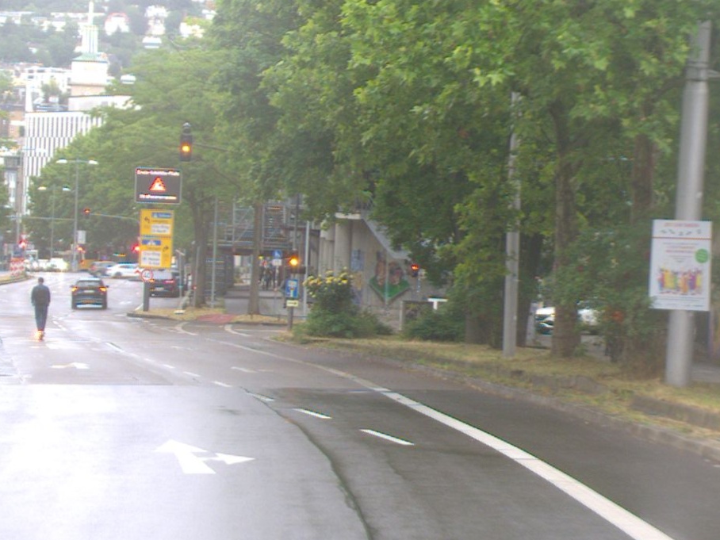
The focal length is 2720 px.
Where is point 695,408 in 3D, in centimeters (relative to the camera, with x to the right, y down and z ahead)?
(388, 160, 3148)

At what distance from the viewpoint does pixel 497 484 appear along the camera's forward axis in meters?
21.3

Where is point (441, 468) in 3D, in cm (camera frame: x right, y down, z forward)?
(70, 169, 2329)

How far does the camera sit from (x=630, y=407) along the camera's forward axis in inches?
1298

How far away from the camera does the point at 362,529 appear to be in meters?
17.0

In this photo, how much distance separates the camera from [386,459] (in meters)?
24.2

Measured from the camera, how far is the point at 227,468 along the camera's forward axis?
2276 cm

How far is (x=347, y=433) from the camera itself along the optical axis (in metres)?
28.3

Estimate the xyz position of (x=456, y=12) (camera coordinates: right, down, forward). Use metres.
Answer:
(1.20, -3.18, 33.79)

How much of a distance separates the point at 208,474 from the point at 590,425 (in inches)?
400

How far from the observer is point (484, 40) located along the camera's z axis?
3289 cm

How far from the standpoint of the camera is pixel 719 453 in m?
26.9

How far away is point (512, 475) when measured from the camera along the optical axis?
22510 millimetres
